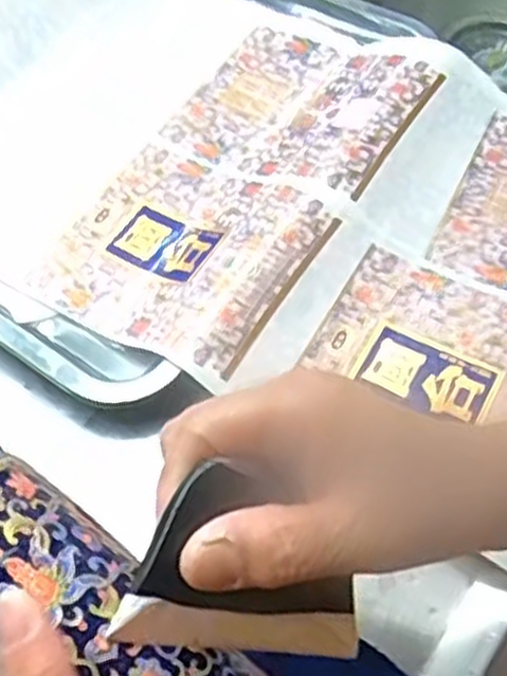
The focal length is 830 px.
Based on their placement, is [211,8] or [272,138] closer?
[272,138]

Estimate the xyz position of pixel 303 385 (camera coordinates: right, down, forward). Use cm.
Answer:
(1.6, 1.5, 27.0)

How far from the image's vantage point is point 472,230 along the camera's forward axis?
487mm

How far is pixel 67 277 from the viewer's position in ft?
1.542

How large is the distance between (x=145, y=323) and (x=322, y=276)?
0.100 metres

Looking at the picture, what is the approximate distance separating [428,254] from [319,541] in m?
0.260

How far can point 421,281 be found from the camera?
46.9cm

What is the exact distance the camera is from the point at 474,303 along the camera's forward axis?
1.506 feet

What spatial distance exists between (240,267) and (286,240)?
31 mm

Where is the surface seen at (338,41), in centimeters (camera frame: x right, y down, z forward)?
(5.9, -20.5, 56.9)

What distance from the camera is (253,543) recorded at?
10.08 inches

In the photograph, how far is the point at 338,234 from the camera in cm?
47.2

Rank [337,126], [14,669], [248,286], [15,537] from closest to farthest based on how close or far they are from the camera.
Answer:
[14,669]
[15,537]
[248,286]
[337,126]

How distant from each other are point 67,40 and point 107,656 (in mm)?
453

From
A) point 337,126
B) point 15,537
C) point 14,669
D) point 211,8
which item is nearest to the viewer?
point 14,669

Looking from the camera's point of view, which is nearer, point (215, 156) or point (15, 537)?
point (15, 537)

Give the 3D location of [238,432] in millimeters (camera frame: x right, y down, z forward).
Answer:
(-5, 29, 266)

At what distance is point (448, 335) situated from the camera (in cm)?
45.0

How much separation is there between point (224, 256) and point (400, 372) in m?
0.112

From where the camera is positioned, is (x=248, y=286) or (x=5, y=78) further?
(x=5, y=78)

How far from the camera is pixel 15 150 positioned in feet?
1.769

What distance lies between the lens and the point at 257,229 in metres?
0.465

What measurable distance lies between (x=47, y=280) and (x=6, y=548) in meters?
0.237
